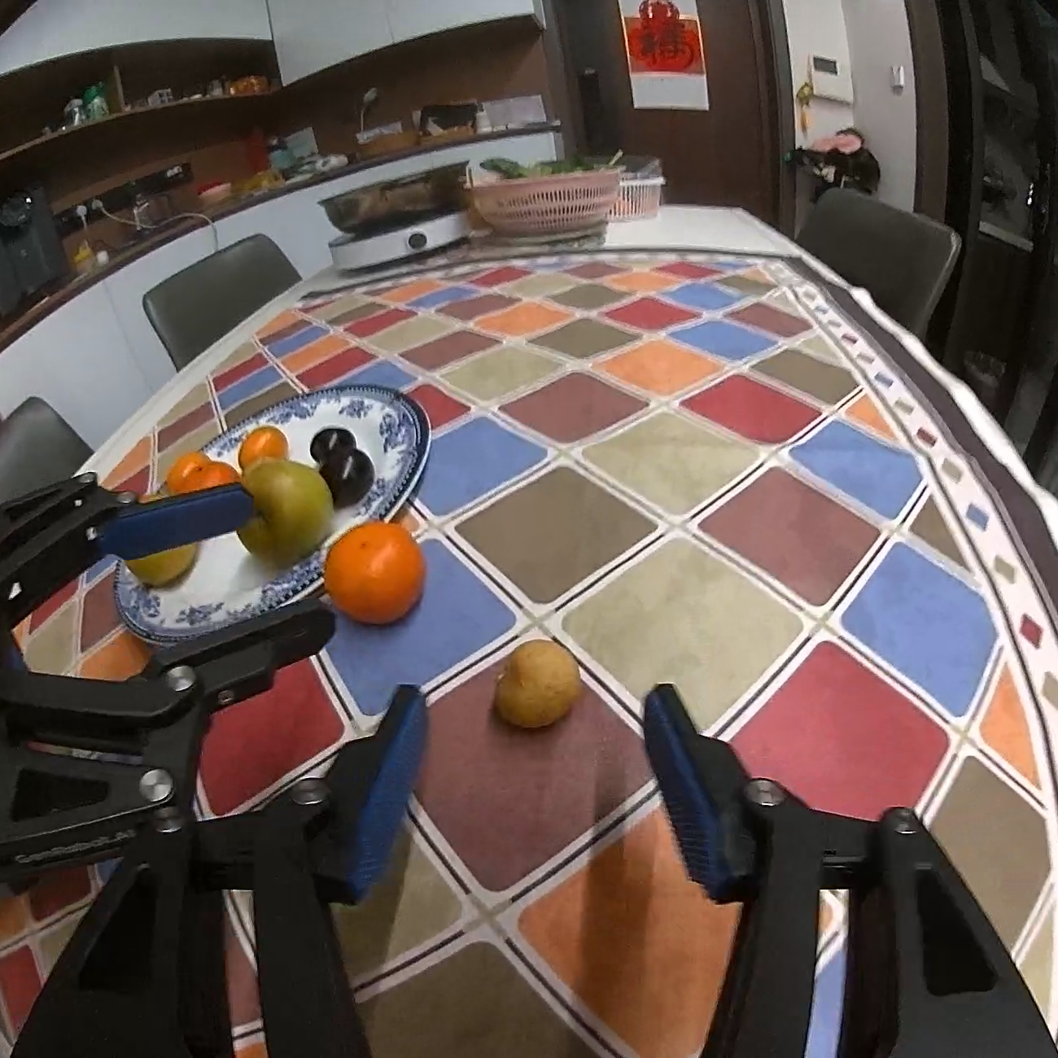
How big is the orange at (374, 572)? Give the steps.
Physical size: about 3.8 cm
Endpoints: (374, 522), (374, 623)
Apparent size = 623 - 522 = 101 px
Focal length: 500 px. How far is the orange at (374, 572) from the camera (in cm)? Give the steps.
Distance from the camera = focal length * physical size / apparent size = 500 * 3.8 / 101 = 18.8 cm
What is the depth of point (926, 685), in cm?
14.0
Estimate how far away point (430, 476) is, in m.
0.258
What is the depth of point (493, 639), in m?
0.184
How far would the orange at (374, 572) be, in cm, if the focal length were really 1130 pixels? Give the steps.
Distance from the camera = focal length * physical size / apparent size = 1130 * 3.8 / 101 = 42.5 cm
